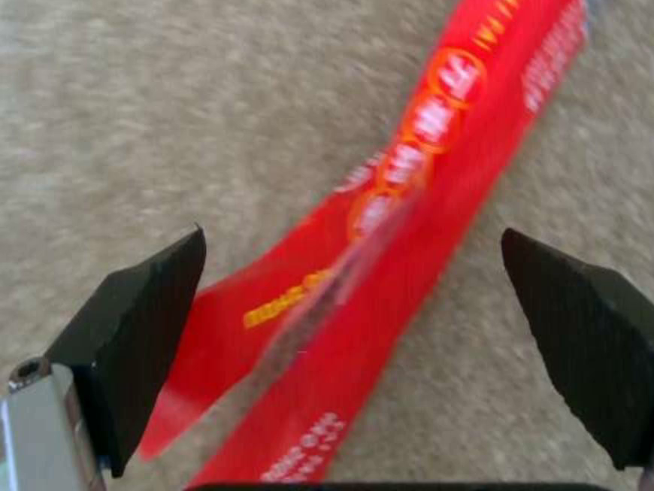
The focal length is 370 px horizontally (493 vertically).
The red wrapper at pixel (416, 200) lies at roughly 0.139 m from the camera.
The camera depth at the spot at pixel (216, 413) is 0.146 m.
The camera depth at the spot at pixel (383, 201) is 0.139 m.
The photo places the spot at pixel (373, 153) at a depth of 0.151 m.
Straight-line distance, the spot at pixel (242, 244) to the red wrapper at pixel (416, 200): 0.071 m.
